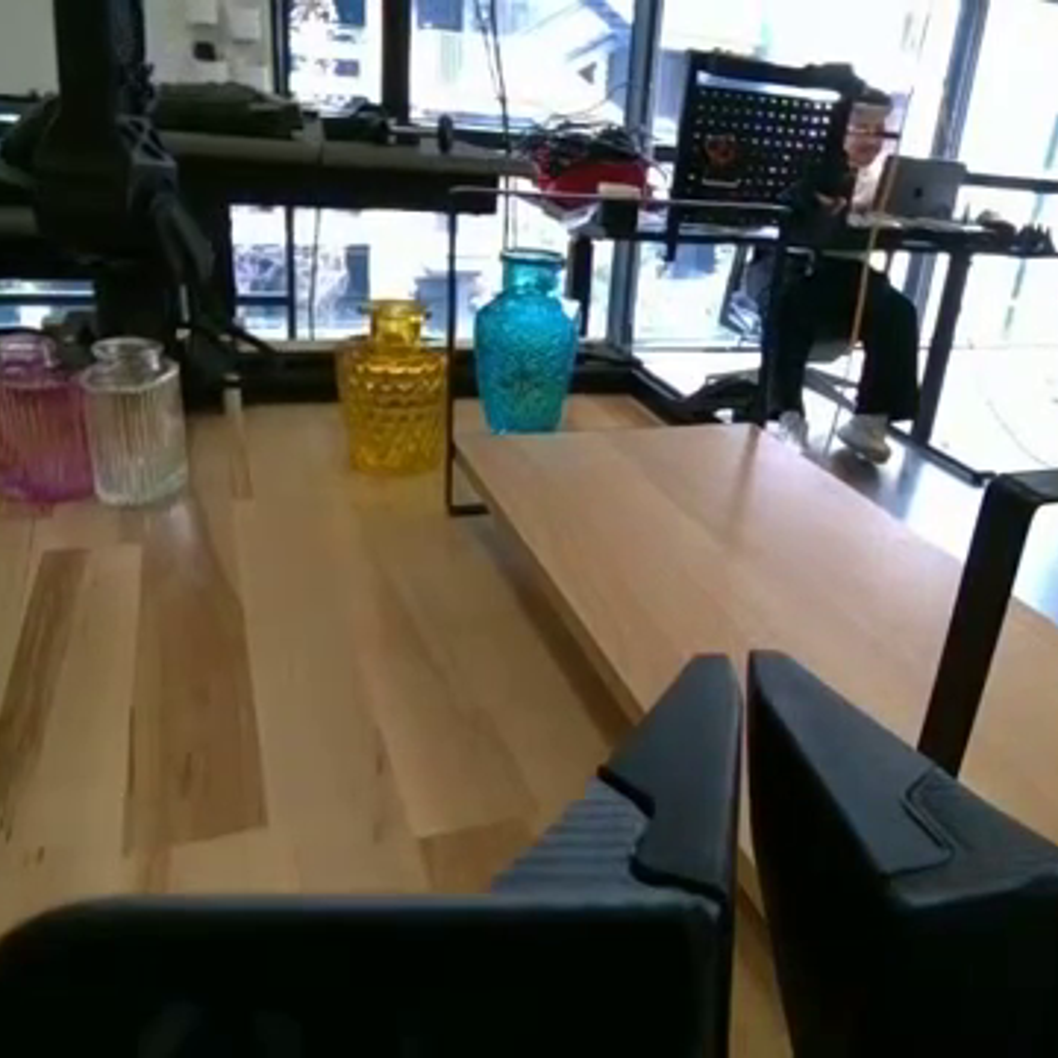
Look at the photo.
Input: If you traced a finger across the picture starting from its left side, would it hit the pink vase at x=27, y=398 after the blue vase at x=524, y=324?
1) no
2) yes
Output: 1) no
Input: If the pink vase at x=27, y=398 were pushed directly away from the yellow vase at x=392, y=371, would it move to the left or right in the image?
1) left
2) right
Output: 1) left
